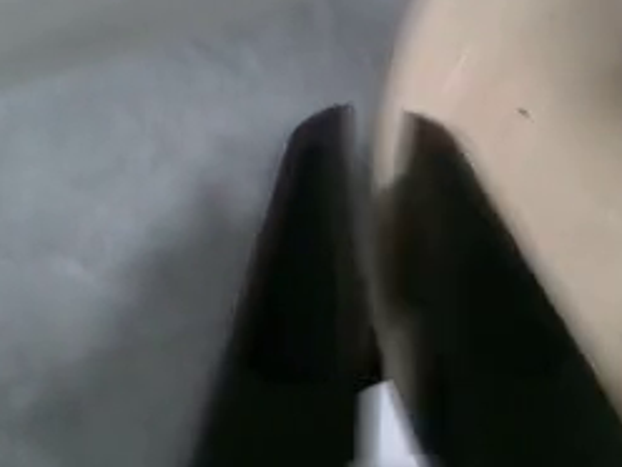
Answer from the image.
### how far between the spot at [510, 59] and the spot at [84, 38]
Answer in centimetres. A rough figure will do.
44 cm

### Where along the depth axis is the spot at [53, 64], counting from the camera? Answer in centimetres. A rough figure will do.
59 cm

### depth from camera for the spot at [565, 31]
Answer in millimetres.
165 mm

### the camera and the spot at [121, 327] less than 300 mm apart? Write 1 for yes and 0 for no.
0

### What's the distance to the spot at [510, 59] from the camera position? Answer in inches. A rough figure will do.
6 in

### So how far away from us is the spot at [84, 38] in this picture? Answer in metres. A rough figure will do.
0.55 m

